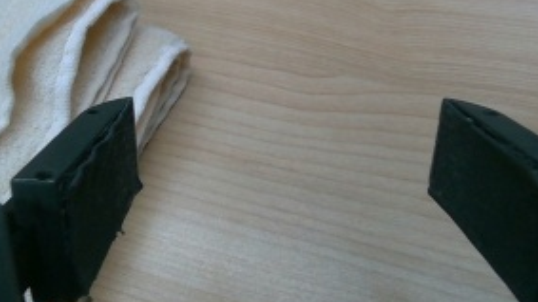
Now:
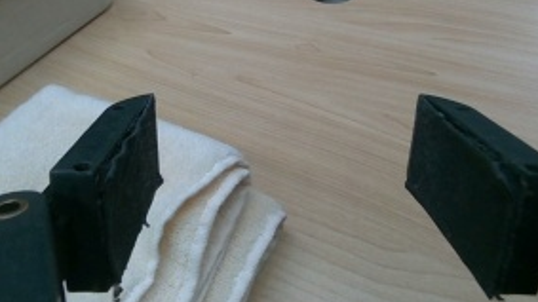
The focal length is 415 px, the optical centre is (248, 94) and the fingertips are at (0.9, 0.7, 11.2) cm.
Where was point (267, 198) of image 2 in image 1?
[162, 31]
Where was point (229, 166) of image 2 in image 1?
out of view
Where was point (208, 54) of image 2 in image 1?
out of view
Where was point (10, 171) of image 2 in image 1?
out of view
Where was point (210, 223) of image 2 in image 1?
[77, 46]
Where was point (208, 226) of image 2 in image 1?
[75, 51]
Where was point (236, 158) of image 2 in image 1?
out of view
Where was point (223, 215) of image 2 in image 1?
[101, 45]
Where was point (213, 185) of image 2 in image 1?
[79, 6]
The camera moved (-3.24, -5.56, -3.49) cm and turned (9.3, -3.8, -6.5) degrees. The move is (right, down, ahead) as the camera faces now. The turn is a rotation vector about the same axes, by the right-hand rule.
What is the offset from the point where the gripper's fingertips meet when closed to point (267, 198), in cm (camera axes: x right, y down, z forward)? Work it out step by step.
Same point in image 1: (162, 31)
Lens distortion: small
With the camera's turn undone = (162, 31) rotated by (-9.3, 3.8, 6.5) degrees = (195, 91)
Shift in y = 91 - 198 = -107 px
Pixels from centre = 91 - 94 = -3 px
Depth = (focal length * move down - pixels from centre * move ahead) / shift = (415 * (-5.56) - (-3) * (-3.49)) / (-107) = (-2307.4 - 10.47) / (-107) = -2317.87 / (-107) = 21.7 cm
Right of the camera = (x - centre x) * depth / focal length = (267 - 248) * 21.7 / 415 = 1.0 cm
Down from the camera = (y - centre y) * depth / focal length = (198 - 94) * 21.7 / 415 = 5.4 cm
From the fingertips = (right, down, depth) - fingertips = (1.0, 5.4, 21.7) - (0.9, 0.7, 11.2) = (0.1, 4.7, 10.5) cm
Between the fingers? no
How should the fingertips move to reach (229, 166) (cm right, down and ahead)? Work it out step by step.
Same point in image 1: out of view, so can't triangulate
Estimated depth ≈ 19.6 cm
Right of the camera = (x - centre x) * depth / focal length = (229 - 248) * 19.6 / 415 = -0.9 cm
Down from the camera = (y - centre y) * depth / focal length = (166 - 94) * 19.6 / 415 = 3.4 cm
From the fingertips = (right, down, depth) - fingertips = (-0.9, 3.4, 19.6) - (0.9, 0.7, 11.2) = (-1.8, 2.7, 8.4) cm
Between the fingers? no
